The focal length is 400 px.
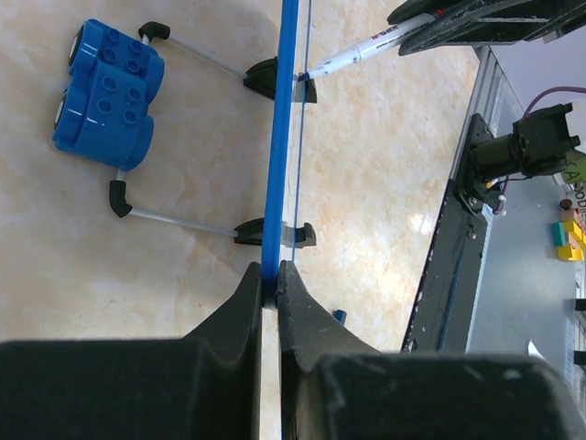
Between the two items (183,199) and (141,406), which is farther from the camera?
(183,199)

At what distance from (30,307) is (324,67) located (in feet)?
0.72

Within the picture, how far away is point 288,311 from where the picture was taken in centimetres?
9.7

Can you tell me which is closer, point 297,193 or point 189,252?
point 189,252

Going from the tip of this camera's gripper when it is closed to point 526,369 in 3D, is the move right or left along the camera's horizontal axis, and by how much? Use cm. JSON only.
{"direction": "right", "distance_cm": 2.8}

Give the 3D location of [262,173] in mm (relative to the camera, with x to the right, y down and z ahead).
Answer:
(-29, -42, 362)

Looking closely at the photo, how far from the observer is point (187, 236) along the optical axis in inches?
11.82

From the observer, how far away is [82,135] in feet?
0.77

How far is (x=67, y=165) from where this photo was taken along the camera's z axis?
9.87 inches

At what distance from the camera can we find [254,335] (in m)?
0.08

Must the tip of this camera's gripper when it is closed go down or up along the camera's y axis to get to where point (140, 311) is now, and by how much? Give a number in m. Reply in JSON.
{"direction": "down", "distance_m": 0.044}

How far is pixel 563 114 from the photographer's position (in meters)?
0.54

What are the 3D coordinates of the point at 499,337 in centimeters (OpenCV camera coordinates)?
(31.7, 18.1, 62.2)

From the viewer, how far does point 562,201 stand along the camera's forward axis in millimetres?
954

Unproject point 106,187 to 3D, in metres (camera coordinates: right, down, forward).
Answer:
(-0.129, -0.022, 0.265)

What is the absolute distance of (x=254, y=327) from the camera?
8.6 cm

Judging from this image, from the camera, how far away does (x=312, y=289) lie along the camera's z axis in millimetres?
380

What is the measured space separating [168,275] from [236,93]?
0.18 meters

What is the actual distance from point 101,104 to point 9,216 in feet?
0.28

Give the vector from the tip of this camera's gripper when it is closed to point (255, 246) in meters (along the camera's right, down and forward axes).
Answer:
(-0.025, 0.003, 0.193)

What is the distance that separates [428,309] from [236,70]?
366mm

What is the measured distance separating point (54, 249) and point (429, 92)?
22.22 inches

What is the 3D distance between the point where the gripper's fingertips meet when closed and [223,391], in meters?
0.10

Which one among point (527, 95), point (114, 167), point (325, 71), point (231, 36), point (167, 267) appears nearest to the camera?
point (325, 71)

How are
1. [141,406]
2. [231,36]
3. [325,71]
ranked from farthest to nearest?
[231,36], [325,71], [141,406]

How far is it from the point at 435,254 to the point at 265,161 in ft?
0.96

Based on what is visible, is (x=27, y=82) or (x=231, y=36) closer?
(x=27, y=82)
